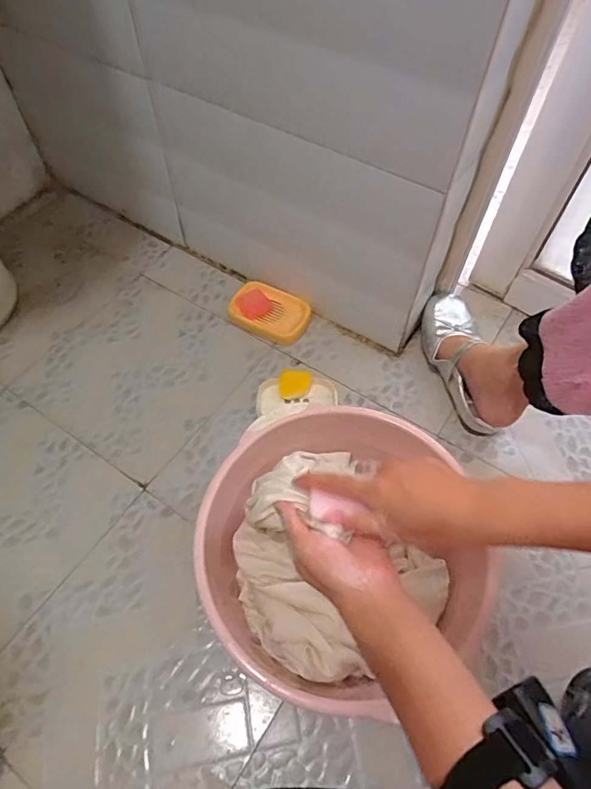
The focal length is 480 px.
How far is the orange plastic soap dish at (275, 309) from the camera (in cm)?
80.1
